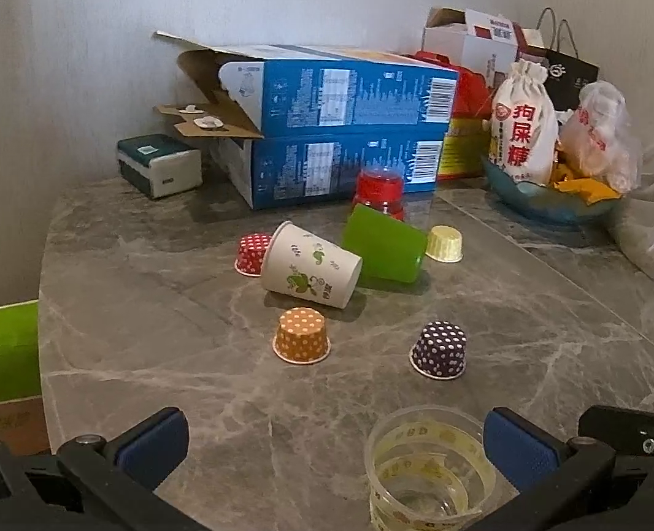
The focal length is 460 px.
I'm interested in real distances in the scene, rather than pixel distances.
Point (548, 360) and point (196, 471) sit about 13 in from each other.
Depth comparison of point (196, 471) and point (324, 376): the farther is point (324, 376).
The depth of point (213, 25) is 27 in.
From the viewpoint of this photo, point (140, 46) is 25 in away.
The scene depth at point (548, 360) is 16 in.
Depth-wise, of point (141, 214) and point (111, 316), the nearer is point (111, 316).
